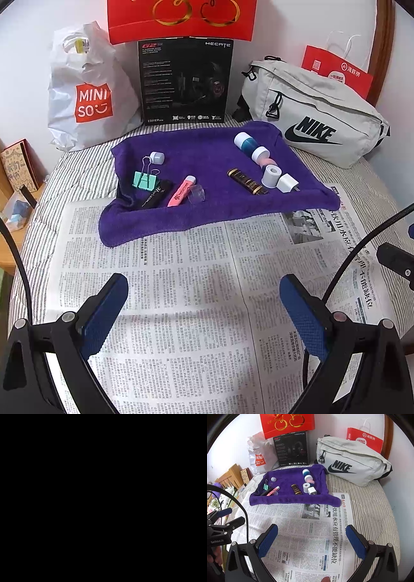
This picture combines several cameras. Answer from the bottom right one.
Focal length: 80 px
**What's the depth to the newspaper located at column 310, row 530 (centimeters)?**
Approx. 23.3 cm.

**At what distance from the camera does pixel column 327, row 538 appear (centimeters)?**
Approx. 21.2 cm.

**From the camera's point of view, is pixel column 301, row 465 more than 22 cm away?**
Yes.

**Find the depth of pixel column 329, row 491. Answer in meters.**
Approx. 0.330 m.

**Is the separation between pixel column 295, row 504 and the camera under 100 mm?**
No.

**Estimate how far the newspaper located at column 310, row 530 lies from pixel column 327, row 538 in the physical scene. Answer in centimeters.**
Approx. 5.6 cm.

